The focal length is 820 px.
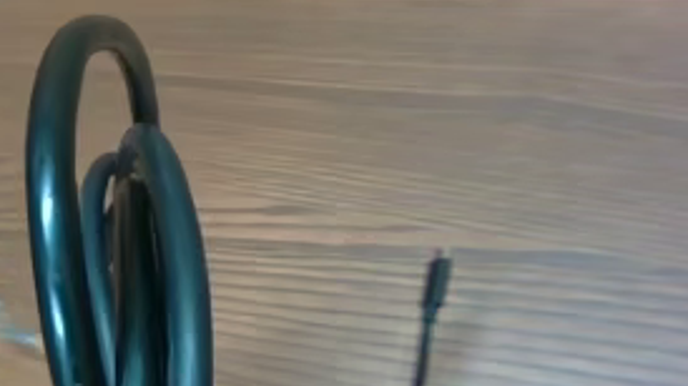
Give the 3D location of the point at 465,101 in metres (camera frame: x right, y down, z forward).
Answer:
(0.071, -0.056, 0.526)

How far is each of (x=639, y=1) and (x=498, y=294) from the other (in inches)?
8.74

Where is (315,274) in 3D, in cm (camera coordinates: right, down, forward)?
(-1.8, 4.6, 47.0)

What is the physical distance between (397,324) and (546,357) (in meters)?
0.073

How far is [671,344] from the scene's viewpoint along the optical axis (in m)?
0.424

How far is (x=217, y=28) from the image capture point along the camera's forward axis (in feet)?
1.968

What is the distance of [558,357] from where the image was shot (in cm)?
42.7

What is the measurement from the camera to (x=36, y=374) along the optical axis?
0.456m

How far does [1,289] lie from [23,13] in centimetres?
27.1

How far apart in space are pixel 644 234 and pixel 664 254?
0.014m

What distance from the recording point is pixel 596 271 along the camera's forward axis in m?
0.450

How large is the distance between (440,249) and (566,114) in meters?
0.114

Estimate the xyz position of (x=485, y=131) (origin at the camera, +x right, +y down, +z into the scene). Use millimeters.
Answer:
(80, -36, 511)

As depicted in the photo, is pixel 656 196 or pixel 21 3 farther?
pixel 21 3

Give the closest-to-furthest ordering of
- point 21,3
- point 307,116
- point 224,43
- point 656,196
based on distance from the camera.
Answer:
1. point 656,196
2. point 307,116
3. point 224,43
4. point 21,3

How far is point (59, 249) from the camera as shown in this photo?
7.6 cm

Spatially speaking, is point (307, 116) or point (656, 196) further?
point (307, 116)

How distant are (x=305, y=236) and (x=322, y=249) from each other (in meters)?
0.014

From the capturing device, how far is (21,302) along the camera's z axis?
487 millimetres

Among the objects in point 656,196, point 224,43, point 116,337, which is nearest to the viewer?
point 116,337

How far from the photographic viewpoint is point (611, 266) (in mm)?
451

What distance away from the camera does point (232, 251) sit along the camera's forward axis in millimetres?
487

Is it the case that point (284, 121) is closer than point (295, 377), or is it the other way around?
point (295, 377)
